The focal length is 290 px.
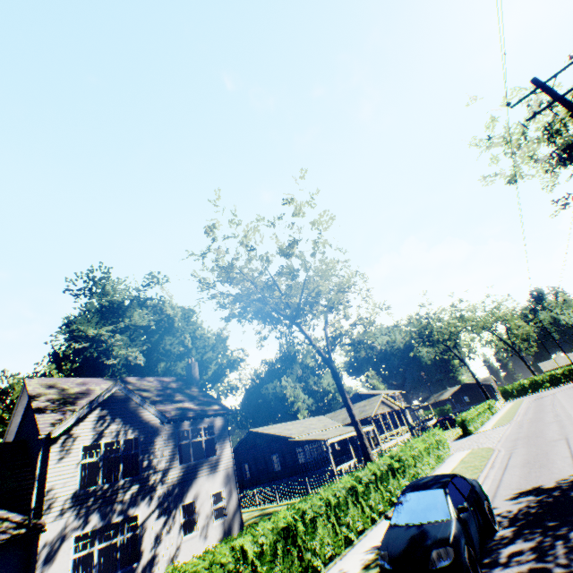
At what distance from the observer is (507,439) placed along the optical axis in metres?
20.7

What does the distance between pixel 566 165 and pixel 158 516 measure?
32.8 metres

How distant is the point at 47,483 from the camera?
12.5 meters

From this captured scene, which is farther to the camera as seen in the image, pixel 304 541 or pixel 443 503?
pixel 304 541

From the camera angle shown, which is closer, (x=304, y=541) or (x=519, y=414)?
(x=304, y=541)

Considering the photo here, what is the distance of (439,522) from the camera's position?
22.0ft

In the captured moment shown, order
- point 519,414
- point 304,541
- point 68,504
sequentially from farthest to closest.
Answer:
point 519,414
point 68,504
point 304,541

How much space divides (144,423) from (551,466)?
1977cm

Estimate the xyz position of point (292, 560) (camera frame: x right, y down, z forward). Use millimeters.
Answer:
(181, 8516, 8891)

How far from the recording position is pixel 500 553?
6910 millimetres

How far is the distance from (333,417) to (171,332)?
99.8ft

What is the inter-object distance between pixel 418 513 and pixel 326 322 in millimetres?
20223

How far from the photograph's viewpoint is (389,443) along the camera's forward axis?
3572cm

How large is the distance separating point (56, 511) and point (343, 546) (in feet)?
39.7

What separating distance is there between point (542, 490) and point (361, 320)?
2009 cm

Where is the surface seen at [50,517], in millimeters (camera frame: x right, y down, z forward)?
(-9939, 9713, 12070)

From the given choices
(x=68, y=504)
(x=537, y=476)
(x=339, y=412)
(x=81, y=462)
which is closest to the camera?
(x=537, y=476)

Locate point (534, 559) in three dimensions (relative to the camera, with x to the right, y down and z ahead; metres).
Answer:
(5.46, 6.00, 6.30)

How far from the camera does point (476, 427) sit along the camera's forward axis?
3070cm

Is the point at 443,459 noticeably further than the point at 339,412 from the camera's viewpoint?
No

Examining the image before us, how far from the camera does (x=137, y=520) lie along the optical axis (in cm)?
1438

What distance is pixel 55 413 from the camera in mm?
14891

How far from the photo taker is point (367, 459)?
2020cm
